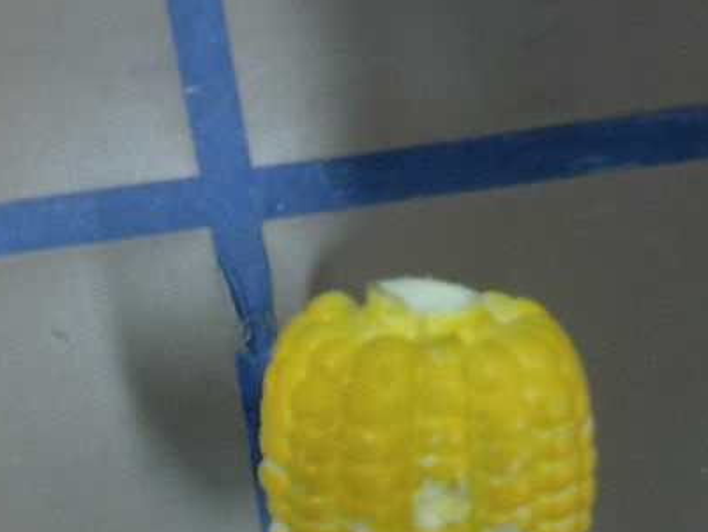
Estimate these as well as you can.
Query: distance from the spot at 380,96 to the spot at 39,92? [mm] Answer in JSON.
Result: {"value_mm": 62}
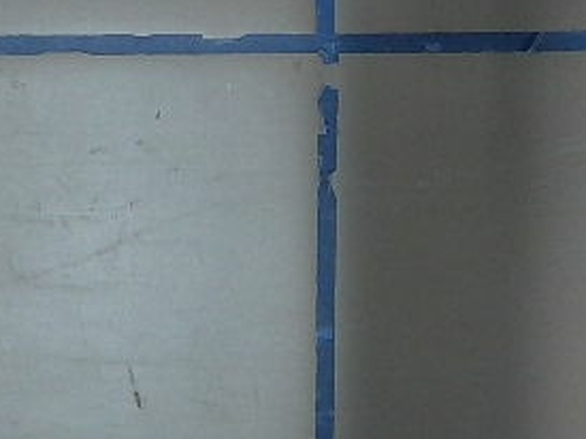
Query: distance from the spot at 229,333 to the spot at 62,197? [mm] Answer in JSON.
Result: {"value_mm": 114}
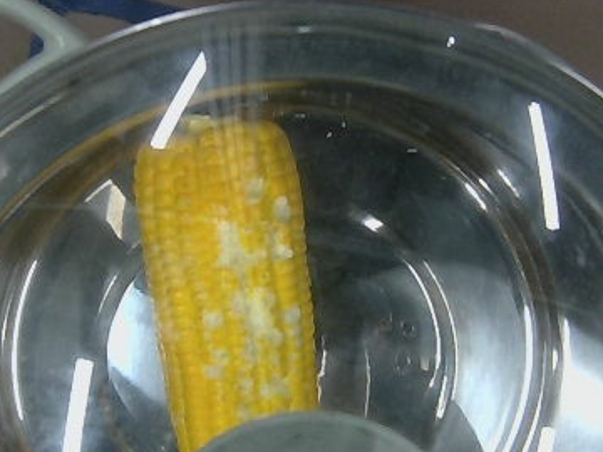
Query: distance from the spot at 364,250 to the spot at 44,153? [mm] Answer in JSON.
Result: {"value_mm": 131}
